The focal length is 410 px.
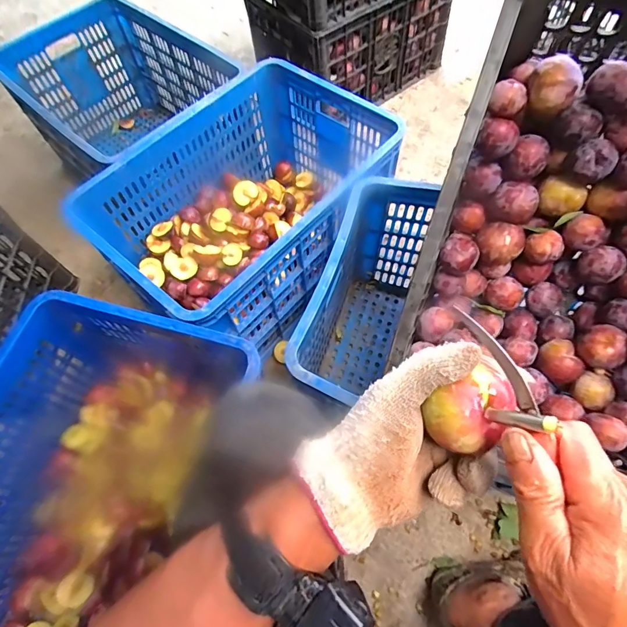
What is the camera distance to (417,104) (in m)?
1.275

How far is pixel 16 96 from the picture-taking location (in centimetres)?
103.3

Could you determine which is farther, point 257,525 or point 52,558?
point 52,558

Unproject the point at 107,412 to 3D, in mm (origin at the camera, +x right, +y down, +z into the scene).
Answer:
(-380, 182, 750)

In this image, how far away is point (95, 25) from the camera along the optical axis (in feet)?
3.600

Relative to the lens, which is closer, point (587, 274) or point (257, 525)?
point (257, 525)

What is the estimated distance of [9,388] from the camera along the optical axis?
0.587 metres

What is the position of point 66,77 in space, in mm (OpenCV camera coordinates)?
(-675, -645, 1111)

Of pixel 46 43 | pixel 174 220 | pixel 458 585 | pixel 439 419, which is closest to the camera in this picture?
pixel 439 419

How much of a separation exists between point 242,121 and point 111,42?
22.49 inches

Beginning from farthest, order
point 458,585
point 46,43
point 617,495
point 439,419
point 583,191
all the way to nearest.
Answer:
point 46,43 → point 458,585 → point 583,191 → point 439,419 → point 617,495

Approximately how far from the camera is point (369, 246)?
88.9cm

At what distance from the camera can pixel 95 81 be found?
117.5cm

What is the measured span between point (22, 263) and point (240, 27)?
4.336 feet

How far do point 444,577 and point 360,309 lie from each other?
1.684 feet

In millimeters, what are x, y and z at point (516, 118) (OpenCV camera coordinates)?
(262, -252, 525)

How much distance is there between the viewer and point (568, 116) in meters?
0.489

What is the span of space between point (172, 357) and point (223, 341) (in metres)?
0.407

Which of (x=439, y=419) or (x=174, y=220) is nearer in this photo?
(x=439, y=419)

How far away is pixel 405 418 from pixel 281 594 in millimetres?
137

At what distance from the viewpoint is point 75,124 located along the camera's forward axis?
1176mm

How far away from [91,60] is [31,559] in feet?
4.004

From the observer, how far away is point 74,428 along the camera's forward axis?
0.724 metres
